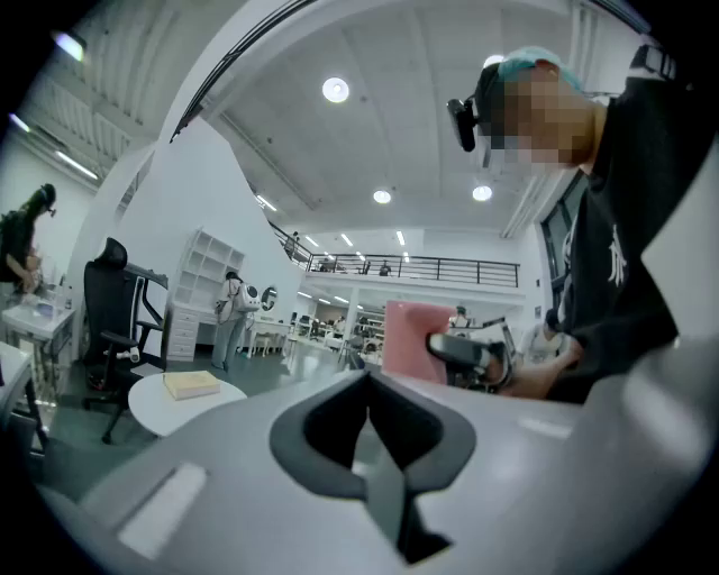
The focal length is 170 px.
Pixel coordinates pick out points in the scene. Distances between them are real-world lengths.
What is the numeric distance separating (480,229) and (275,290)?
647.6 centimetres

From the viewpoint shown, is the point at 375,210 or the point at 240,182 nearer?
the point at 240,182

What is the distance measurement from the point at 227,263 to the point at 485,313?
6.831 m

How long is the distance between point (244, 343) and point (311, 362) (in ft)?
5.400

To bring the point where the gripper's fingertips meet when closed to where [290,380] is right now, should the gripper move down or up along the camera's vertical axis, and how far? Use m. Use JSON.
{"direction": "down", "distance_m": 1.533}

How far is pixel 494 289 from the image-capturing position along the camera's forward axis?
161.40 inches

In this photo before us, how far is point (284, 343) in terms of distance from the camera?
3888 millimetres

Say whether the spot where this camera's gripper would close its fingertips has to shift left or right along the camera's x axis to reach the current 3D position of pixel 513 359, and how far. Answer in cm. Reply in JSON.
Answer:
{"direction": "right", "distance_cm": 21.7}

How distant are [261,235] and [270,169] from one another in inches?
147.34

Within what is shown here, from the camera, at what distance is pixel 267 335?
11.268 ft

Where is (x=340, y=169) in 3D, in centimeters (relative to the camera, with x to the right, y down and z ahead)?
(-75.7, -384.9, 490.8)

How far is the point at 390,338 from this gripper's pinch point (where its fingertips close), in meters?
0.073

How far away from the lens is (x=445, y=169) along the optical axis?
4133 millimetres

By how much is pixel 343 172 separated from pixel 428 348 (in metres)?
6.235

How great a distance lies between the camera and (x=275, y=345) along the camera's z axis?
3.649 metres

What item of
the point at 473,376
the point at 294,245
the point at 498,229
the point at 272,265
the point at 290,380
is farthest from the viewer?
the point at 294,245

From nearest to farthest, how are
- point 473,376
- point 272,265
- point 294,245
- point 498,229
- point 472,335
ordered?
point 473,376 < point 472,335 < point 272,265 < point 498,229 < point 294,245

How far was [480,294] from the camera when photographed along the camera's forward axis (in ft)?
14.304

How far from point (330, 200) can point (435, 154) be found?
4.120 meters

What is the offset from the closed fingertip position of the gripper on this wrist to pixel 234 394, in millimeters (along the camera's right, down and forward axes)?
(-642, 478, 517)

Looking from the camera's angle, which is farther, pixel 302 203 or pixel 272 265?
pixel 302 203

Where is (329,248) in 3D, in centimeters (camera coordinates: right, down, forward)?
(-147.0, -160.9, 711.7)

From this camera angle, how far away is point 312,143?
412.7 centimetres

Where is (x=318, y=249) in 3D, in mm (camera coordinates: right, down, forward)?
(-1962, -1569, 7106)

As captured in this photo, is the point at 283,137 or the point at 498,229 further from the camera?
the point at 498,229

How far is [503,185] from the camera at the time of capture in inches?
144.81

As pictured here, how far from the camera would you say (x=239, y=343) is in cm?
283.2
